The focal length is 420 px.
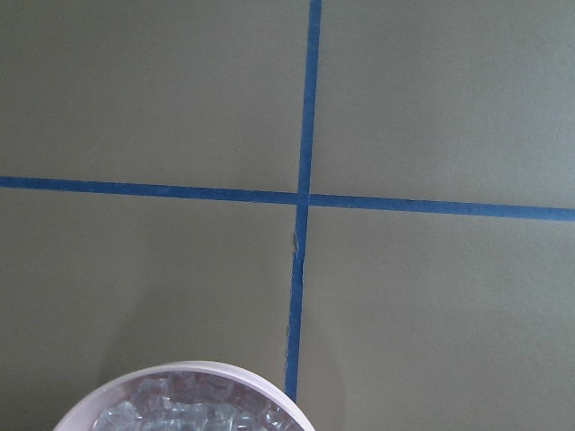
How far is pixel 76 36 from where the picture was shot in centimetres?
37.2

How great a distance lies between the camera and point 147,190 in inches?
14.16

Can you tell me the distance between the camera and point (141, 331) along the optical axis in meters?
0.353

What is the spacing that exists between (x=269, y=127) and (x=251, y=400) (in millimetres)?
214

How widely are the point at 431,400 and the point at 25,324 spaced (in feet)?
1.146

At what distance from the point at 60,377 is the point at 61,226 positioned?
0.130m

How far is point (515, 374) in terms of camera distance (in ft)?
1.091

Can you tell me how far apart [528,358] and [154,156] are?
35.2 centimetres

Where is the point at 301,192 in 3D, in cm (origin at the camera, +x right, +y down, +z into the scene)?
(1.1, -1.8, 35.1)

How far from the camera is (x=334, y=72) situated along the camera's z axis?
0.355 metres

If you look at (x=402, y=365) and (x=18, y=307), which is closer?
(x=402, y=365)

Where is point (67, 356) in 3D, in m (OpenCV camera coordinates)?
(-0.190, 0.122, 0.356)

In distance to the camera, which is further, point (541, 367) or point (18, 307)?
point (18, 307)

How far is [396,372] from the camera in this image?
33.8 cm

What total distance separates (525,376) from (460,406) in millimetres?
57

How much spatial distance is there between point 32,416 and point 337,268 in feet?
0.953

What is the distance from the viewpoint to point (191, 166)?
1.176ft

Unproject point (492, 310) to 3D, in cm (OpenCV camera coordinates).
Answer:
(16.5, 7.8, 33.6)

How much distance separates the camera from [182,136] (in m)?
0.360

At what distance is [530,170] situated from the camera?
1.117 ft
